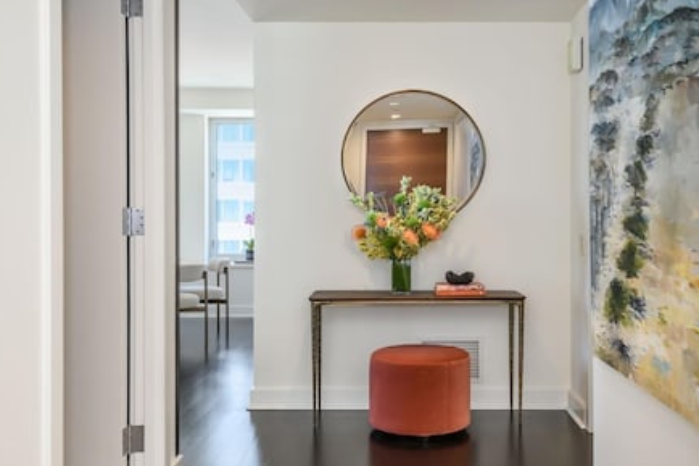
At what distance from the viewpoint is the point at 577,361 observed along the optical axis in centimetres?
425

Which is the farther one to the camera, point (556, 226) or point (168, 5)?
point (556, 226)

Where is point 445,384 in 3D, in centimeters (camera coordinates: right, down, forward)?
(51, 81, 378)

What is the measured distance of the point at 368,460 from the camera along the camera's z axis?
11.6ft

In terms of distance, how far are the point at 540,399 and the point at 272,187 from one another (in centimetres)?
216

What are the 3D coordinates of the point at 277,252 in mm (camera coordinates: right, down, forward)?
(-452, 123, 4576)

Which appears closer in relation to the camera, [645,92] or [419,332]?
[645,92]

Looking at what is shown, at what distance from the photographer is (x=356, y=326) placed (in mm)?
4535

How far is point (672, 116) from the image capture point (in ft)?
5.90

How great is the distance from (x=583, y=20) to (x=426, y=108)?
42.8 inches

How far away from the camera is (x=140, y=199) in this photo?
9.76ft

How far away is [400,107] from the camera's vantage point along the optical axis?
4508mm

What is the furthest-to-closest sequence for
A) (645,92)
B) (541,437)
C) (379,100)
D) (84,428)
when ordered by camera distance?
(379,100)
(541,437)
(84,428)
(645,92)

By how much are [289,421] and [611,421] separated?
7.10 feet

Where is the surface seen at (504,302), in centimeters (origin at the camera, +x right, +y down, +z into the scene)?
(93, 41, 418)

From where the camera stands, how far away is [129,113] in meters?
2.97

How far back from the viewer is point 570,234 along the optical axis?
4392 millimetres

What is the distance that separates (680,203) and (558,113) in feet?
9.19

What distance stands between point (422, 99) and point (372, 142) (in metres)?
0.42

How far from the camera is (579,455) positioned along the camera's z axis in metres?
3.51

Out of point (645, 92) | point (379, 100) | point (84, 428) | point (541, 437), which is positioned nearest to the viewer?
point (645, 92)

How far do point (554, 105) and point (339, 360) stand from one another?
6.96ft

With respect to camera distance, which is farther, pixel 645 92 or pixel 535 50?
pixel 535 50
